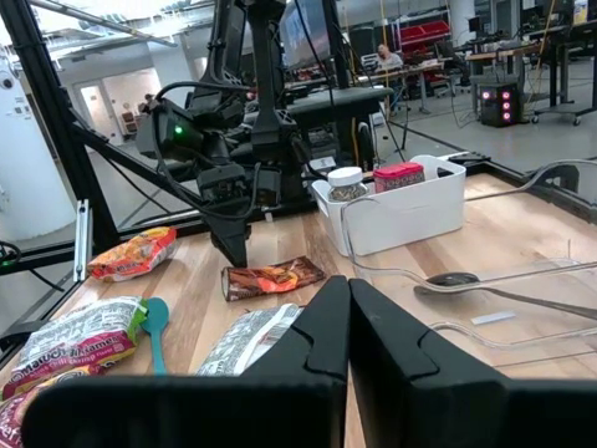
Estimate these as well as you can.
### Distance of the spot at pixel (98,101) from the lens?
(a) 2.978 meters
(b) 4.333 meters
(b)

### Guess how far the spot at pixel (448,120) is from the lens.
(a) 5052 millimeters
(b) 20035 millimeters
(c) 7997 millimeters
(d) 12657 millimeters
(a)

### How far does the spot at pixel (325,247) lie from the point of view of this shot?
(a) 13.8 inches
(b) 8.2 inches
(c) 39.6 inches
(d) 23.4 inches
(d)

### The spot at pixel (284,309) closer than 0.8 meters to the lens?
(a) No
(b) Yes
(b)

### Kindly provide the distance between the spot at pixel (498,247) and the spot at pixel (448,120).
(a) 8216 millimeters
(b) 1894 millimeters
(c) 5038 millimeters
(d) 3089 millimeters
(c)

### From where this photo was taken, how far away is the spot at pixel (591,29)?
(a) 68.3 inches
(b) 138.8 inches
(b)

